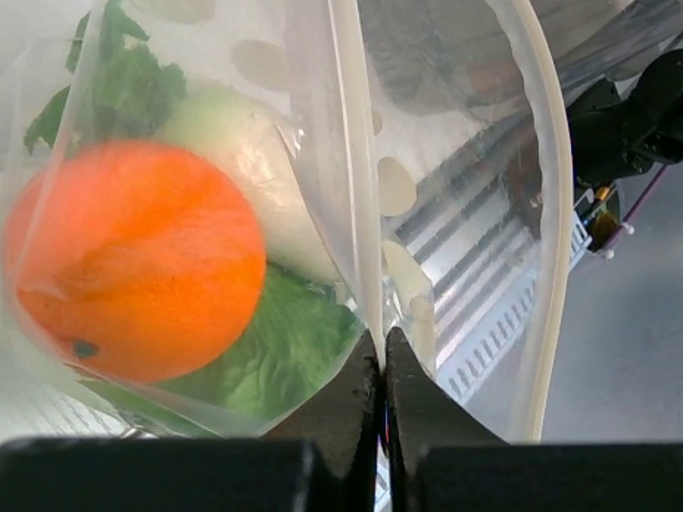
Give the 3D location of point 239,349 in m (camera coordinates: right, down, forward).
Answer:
(-0.041, 0.038, 0.234)

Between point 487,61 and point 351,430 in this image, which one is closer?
point 351,430

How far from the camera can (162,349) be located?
0.22 metres

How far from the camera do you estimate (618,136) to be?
18.01 inches

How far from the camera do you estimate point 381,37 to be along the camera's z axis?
0.41 m

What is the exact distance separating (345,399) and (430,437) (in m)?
0.02

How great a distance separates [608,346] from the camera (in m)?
0.54

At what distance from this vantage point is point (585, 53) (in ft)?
1.76

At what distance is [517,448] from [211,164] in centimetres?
21.0

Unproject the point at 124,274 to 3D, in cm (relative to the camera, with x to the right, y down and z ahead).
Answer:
(-7.6, 0.7, 20.7)

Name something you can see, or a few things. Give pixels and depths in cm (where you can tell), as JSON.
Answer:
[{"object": "pale egg", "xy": [243, 169], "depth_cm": 24.0}, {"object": "zipper", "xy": [340, 118]}, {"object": "lettuce", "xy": [281, 355], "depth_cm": 24.6}]

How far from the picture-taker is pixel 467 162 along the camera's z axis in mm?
451

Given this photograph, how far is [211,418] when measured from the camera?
0.24 metres

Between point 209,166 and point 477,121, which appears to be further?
point 477,121

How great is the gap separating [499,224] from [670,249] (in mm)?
289

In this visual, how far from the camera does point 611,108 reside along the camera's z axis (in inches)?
18.62

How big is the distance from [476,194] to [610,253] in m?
0.19

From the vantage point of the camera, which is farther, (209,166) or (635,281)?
(635,281)
